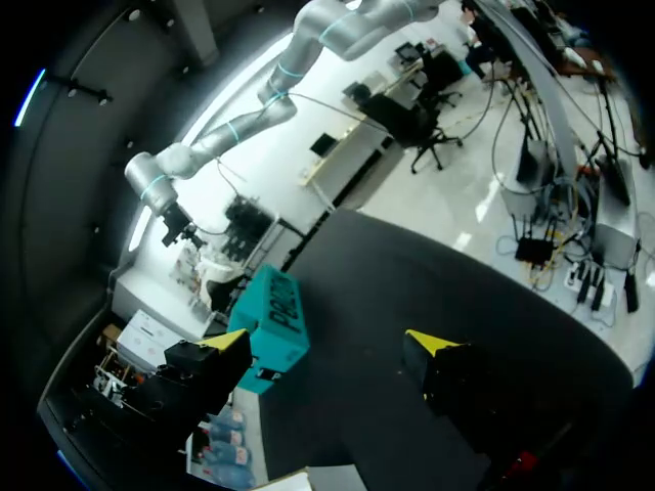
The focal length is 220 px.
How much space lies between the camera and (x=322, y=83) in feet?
8.677

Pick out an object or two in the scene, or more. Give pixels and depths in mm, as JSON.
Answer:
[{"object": "distant shoebox", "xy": [274, 325], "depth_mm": 536}]

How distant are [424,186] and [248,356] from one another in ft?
6.967

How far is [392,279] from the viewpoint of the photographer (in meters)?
0.468

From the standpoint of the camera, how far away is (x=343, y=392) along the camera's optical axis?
14.65 inches

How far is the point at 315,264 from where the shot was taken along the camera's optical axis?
0.854 meters

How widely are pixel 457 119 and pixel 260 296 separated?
283.2 centimetres

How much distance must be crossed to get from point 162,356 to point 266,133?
356.7cm

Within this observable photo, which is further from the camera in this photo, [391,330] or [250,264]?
[250,264]

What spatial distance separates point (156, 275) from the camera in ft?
9.766

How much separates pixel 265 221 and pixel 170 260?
195.5 cm

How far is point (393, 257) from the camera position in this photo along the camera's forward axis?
51.0cm

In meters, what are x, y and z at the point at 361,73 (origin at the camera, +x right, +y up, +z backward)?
(0.562, 2.990, -2.689)

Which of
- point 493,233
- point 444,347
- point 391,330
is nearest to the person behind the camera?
point 444,347

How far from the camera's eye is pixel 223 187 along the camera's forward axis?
2844mm

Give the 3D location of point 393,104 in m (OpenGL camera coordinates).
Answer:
(0.564, 1.266, -1.499)

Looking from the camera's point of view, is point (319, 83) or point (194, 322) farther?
point (194, 322)

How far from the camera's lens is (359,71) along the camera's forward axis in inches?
105.06
